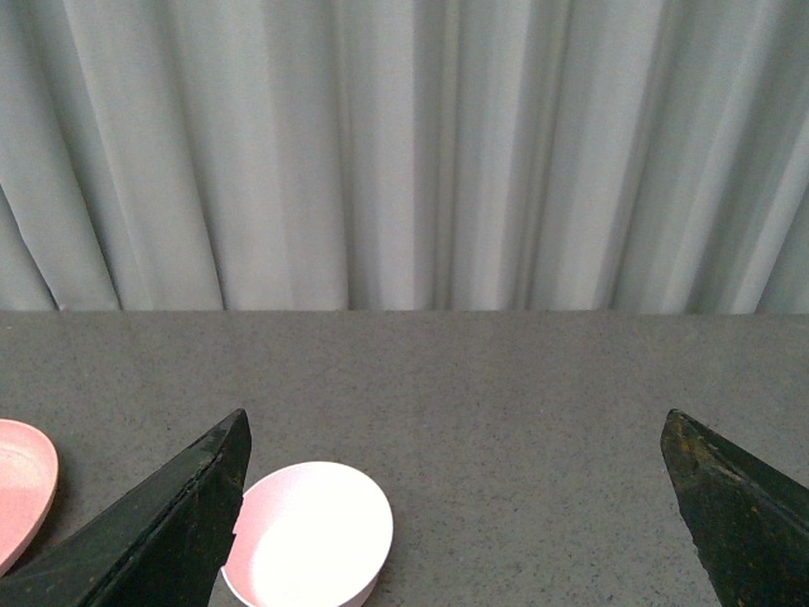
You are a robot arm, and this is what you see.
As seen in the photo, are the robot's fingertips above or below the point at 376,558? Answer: above
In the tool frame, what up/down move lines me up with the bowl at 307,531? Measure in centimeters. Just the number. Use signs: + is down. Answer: 28.8
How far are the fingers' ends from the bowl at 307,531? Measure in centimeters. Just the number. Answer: 35.3
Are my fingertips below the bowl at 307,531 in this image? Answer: no
